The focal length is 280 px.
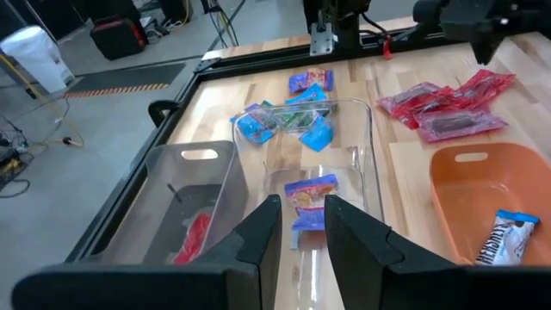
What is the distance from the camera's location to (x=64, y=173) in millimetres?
2168

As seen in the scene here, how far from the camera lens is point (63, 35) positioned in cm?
455.7

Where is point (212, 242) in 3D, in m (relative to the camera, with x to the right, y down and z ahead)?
(-0.067, 0.086, 0.284)

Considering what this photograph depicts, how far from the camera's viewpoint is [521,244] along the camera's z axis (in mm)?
263

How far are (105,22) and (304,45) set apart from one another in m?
4.114

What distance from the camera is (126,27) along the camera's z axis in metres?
3.616

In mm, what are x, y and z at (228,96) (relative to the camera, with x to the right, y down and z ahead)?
(-110, -138, 625)

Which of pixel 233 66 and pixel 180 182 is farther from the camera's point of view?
pixel 233 66

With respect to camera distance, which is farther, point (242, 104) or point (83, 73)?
point (83, 73)

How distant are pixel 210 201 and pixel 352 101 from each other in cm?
29.8

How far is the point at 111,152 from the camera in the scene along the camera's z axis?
2.215m

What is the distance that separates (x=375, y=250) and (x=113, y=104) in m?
3.307

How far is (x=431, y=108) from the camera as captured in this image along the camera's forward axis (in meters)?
0.440

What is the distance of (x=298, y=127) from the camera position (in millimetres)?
484

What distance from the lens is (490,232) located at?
0.954 ft

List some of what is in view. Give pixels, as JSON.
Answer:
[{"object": "clear bin", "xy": [357, 172]}]

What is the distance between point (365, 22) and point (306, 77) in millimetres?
274

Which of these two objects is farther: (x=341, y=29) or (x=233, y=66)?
(x=233, y=66)
